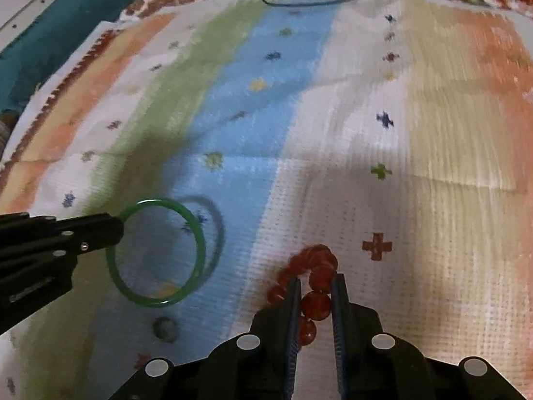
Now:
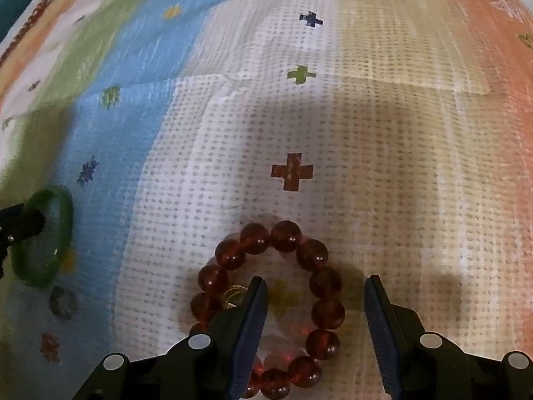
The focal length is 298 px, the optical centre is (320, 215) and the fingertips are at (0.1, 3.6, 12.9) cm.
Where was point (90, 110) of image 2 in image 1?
[192, 168]
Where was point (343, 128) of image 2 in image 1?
[413, 216]
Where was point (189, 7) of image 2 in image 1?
[273, 83]
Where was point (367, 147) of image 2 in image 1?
[429, 231]
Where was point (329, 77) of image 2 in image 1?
[402, 175]
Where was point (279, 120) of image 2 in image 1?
[366, 207]
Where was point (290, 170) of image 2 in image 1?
[375, 245]
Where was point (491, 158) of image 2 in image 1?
[512, 241]
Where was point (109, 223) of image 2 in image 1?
[224, 272]
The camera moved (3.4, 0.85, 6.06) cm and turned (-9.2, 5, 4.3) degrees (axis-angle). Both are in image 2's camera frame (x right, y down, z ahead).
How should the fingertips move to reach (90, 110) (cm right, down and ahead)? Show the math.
Match in image 1: (192, 168)
Lens distortion: too large to triangulate
Depth by eye ≈ 16.6 cm
Right of the camera ≈ -17.6 cm
Down from the camera ≈ -8.0 cm
From the fingertips = (right, down, depth) - fingertips = (-17.6, -8.0, 16.6) - (0.1, 3.6, 12.9) = (-17.7, -11.6, 3.7) cm
If I closed now, would that point be between the fingertips? no
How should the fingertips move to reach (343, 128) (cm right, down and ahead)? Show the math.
Match in image 1: (413, 216)
Lens distortion: too large to triangulate
Depth by eye ≈ 14.4 cm
Right of the camera = (x - centre x) · depth / focal length = (343 - 320) · 14.4 / 298 = 1.1 cm
Down from the camera = (y - centre y) · depth / focal length = (128 - 215) · 14.4 / 298 = -4.2 cm
From the fingertips = (right, down, depth) - fingertips = (1.1, -4.2, 14.4) - (0.1, 3.6, 12.9) = (1.0, -7.8, 1.5) cm
If I closed now, would that point be between the fingertips? no
